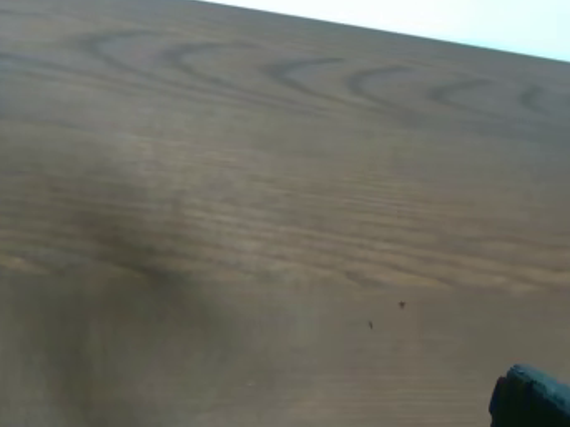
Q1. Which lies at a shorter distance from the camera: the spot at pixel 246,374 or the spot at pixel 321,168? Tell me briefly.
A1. The closer one is the spot at pixel 246,374.

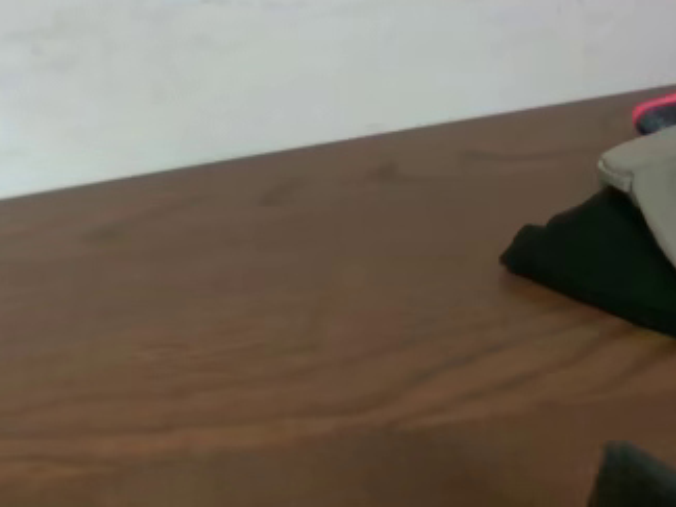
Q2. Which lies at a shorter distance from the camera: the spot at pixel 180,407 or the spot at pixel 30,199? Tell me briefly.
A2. The closer one is the spot at pixel 180,407.

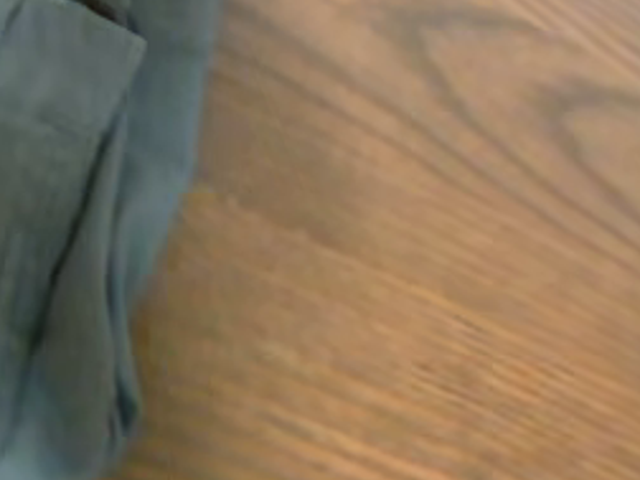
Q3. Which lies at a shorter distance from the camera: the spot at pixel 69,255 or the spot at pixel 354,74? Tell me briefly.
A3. The closer one is the spot at pixel 69,255.

